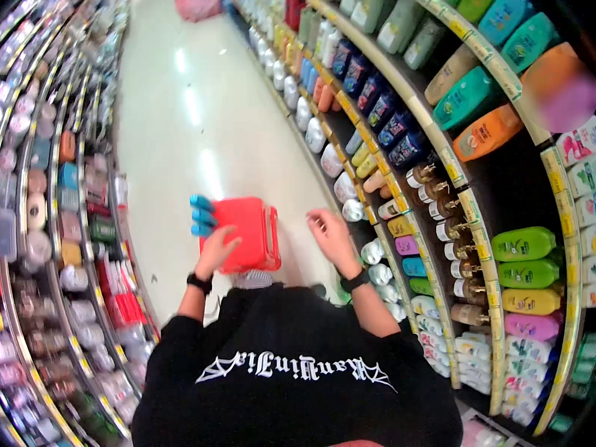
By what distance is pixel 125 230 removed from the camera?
4.198 feet

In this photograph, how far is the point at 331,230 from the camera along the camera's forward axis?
42.6cm

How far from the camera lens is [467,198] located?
45.5cm

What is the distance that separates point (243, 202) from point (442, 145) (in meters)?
0.767

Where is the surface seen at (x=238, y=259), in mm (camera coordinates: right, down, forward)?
(-253, 155, 942)

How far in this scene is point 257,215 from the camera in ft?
3.076

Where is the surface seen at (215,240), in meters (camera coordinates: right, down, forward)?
(-0.184, 0.037, 0.483)

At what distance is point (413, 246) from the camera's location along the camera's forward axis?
891 millimetres

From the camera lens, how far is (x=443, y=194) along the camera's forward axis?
60.6cm

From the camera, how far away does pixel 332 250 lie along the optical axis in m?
0.421

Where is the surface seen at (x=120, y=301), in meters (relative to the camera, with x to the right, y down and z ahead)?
(-1.055, 0.472, 1.004)

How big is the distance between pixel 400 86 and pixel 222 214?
2.709 feet

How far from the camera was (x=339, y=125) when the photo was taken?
62.79 inches

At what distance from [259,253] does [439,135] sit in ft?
2.558

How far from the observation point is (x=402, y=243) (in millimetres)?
942

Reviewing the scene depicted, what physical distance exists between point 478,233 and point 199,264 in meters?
0.669

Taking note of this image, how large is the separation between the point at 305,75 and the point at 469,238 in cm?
107.9

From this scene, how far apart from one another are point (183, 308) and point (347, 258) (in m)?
0.338
